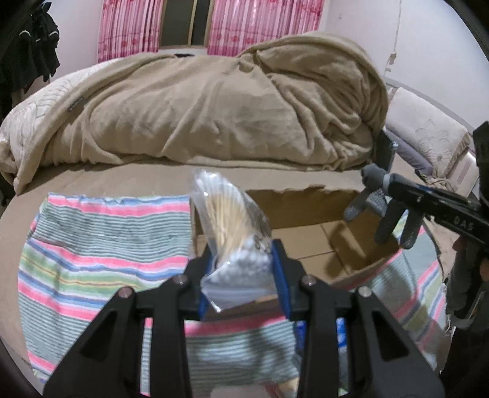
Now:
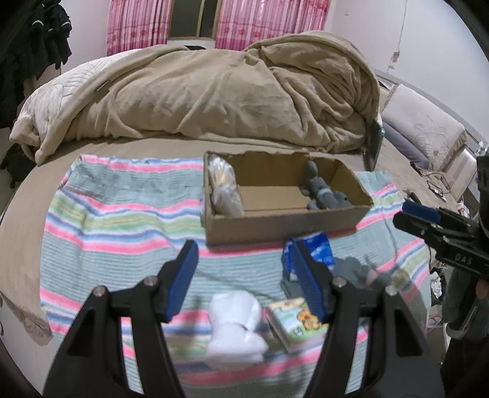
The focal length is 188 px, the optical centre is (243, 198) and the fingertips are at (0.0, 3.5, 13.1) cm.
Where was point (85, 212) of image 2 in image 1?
[57, 268]
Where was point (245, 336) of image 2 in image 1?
out of view
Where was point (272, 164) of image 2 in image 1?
[279, 204]
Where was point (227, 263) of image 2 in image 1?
[227, 342]
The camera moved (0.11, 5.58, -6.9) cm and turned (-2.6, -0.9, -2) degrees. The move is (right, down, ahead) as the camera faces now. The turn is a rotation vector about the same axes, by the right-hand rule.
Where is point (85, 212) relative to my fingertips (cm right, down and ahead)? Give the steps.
Match in image 1: (57, 268)
Lens distortion: too large to triangulate
Estimated depth: about 22.0 cm
Right of the camera: about -25.3 cm
Down from the camera: about 2.3 cm
From the fingertips = (right, down, depth) - fingertips = (-25.3, 2.3, 22.0) - (0.0, 3.5, 13.1) = (-25.3, -1.2, 8.9) cm
Between the fingers? no
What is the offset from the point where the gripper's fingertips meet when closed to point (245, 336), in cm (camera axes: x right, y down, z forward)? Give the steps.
Match in image 1: out of view, so can't triangulate
Estimated depth: about 12.9 cm
Right of the camera: about 0.2 cm
Down from the camera: about 11.9 cm
From the fingertips = (right, down, depth) - fingertips = (0.2, 11.9, 12.9) - (0.0, 3.5, 13.1) = (0.2, 8.4, -0.2) cm
Between the fingers? no
